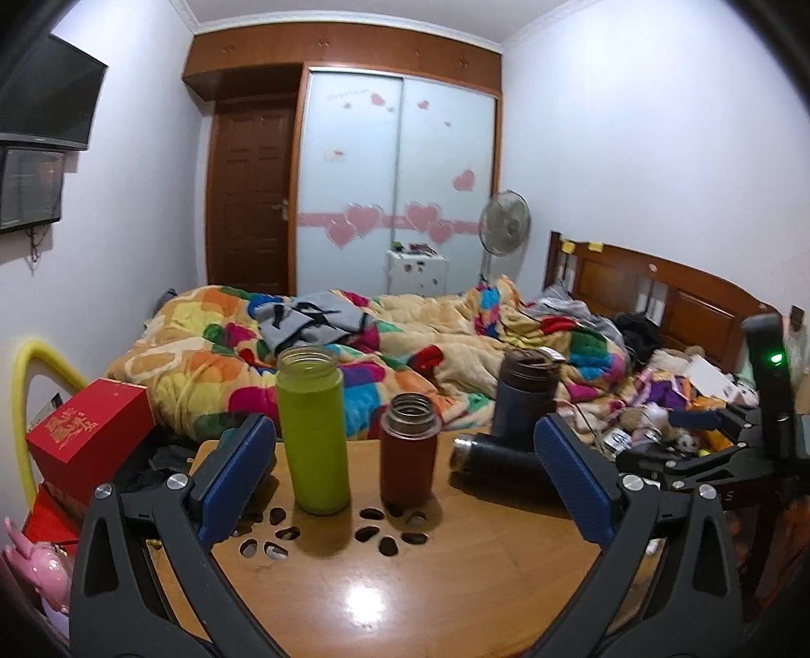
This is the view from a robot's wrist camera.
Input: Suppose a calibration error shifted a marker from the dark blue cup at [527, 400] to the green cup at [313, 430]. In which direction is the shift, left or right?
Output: left
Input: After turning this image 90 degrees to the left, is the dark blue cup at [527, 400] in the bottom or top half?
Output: top
